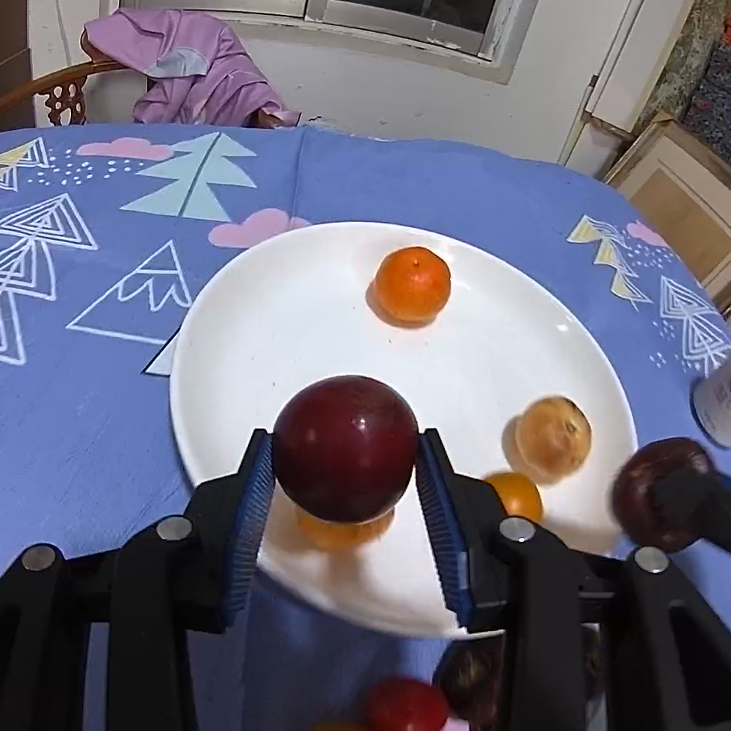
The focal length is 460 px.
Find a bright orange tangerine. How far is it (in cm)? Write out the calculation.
Location: (410, 288)
Opposite edges: (380, 262), (440, 311)
Size in the image = sqrt((440 - 380)^2 + (311 - 262)^2) = 77 px
Real size: about 4.8 cm
Depth = focal length * real size / size in the image = 460 * 4.8 / 77 = 28.7 cm
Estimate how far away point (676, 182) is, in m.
1.061
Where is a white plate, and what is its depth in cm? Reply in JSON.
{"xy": [276, 315], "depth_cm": 26.6}
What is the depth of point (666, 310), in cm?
39.2
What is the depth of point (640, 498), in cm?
12.7
